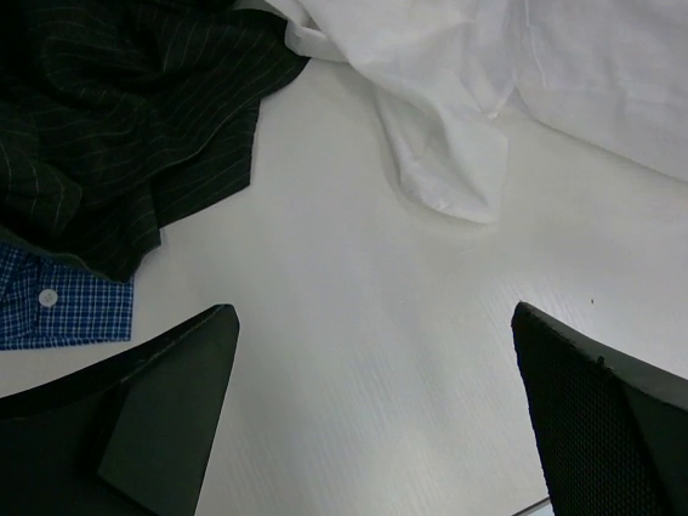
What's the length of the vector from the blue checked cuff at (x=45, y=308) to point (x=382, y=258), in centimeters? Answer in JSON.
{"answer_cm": 25.0}

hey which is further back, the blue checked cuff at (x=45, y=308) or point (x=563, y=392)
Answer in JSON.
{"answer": "blue checked cuff at (x=45, y=308)"}

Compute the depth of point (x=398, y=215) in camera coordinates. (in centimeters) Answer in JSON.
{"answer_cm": 37.5}

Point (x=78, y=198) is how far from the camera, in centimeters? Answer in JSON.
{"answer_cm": 26.9}

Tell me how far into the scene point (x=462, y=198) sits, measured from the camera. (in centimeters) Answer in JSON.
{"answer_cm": 37.2}

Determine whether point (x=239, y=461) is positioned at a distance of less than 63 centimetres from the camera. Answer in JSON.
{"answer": true}

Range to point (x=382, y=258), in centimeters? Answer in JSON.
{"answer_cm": 36.8}

